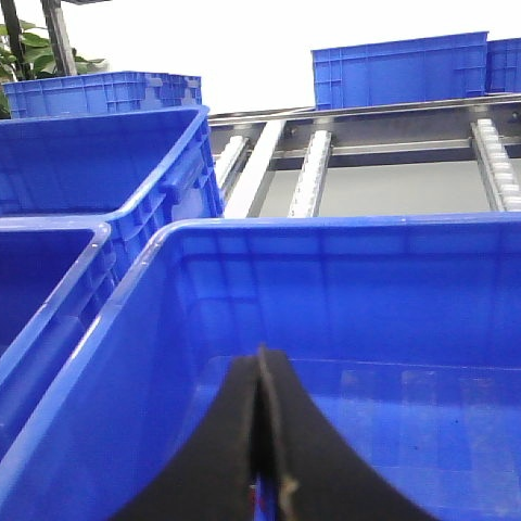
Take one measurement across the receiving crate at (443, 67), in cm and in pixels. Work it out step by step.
Physical span ≈ 41.3 cm
Edge pixels: (315, 80), (485, 63)
Span in pixels = √((485 - 315)² + (80 - 63)²) = 171 px
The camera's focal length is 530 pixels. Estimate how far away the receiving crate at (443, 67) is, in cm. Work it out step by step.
Distance = focal length × physical span / span in pixels = 530 × 41.3 / 171 = 128.0 cm
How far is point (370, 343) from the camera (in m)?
0.50
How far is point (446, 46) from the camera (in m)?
1.32
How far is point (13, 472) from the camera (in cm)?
28.2
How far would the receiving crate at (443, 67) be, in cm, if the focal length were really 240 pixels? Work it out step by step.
Distance = focal length × physical span / span in pixels = 240 × 41.3 / 171 = 58.0 cm
